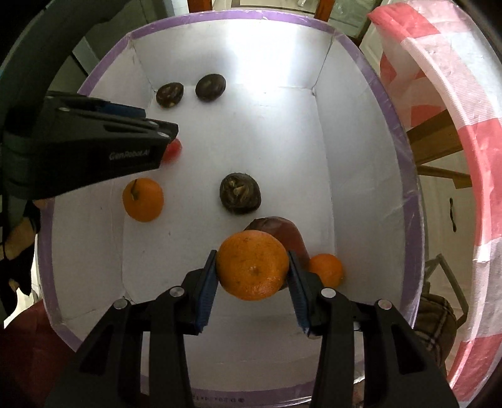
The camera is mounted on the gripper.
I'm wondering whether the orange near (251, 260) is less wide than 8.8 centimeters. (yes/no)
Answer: Yes
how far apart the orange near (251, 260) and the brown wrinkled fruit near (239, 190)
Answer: Roughly 9.3 centimeters
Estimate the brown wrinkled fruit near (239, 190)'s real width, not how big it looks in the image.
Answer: Roughly 3.9 centimeters
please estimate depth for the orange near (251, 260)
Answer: Roughly 9.5 centimeters
